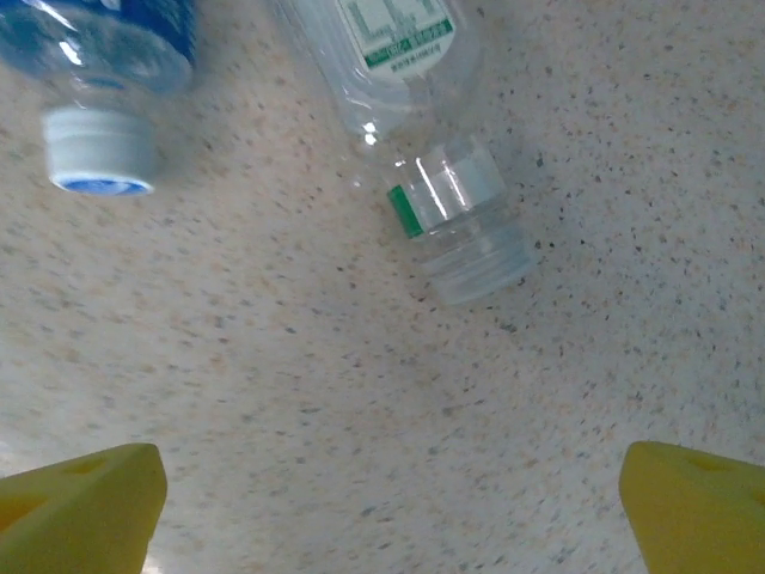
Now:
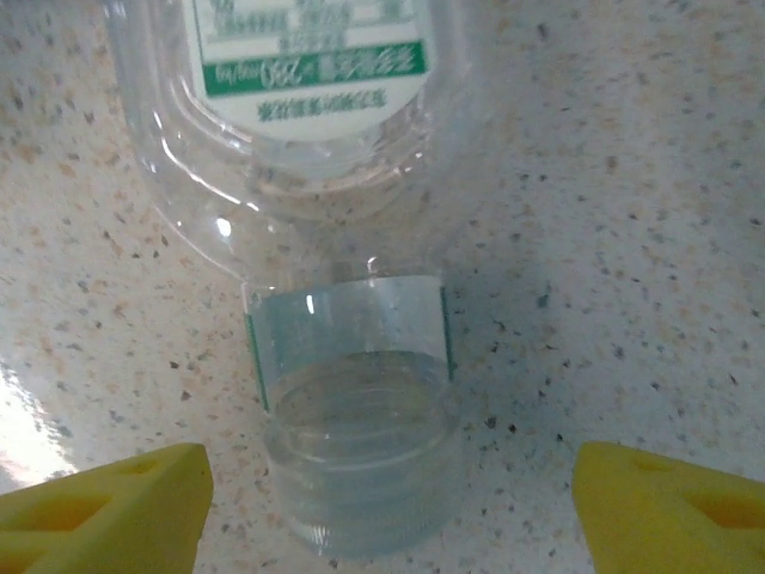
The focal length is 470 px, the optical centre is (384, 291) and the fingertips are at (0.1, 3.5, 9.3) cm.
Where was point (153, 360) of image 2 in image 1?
[327, 270]
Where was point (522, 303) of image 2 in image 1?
[528, 167]
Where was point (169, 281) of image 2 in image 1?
[322, 220]
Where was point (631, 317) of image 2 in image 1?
[596, 155]
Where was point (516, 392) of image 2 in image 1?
[546, 222]
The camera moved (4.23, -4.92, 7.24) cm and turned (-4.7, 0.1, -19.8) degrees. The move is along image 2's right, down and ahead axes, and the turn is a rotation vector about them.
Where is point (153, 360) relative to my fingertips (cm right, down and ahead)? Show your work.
In image 1: (327, 270)
Lens distortion: small
With the camera's turn undone = (327, 270) rotated by (4.7, -0.1, 19.8) degrees = (343, 213)
Shift in x = 343 - 153 = 190 px
Pixels from centre = 343 - 384 = -41 px
Depth = (focal length * move right - pixels from centre * move ahead) / shift = (470 * 4.23 - (-41) * 7.24) / 190 = (1988.1 - (-296.84)) / 190 = 2284.94 / 190 = 12.0 cm
Right of the camera = (x - centre x) * depth / focal length = (153 - 384) * 12.0 / 470 = -5.9 cm
Down from the camera = (y - centre y) * depth / focal length = (360 - 291) * 12.0 / 470 = 1.8 cm
Offset = (right, down, depth) - fingertips = (-5.9, 1.8, 12.0) - (0.1, 3.5, 9.3) = (-6.0, -1.7, 2.7) cm
Would closing now pinch that exact spot? no
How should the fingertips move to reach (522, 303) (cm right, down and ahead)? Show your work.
In image 1: (528, 167)
Lens distortion: small
With the camera's turn undone = (528, 167) rotated by (4.7, -0.1, 19.8) degrees = (571, 183)
Shift in y = 183 - 303 = -120 px
Pixels from centre = 183 - 291 = -108 px
Depth = (focal length * move down - pixels from centre * move ahead) / shift = (470 * (-4.92) - (-108) * 7.24) / (-120) = (-2312.4 - (-781.92)) / (-120) = -1530.48 / (-120) = 12.8 cm
Right of the camera = (x - centre x) * depth / focal length = (522 - 384) * 12.8 / 470 = 3.8 cm
Down from the camera = (y - centre y) * depth / focal length = (303 - 291) * 12.8 / 470 = 0.3 cm
Offset = (right, down, depth) - fingertips = (3.8, 0.3, 12.8) - (0.1, 3.5, 9.3) = (3.7, -3.2, 3.5) cm
Would closing now pinch that exact spot? no
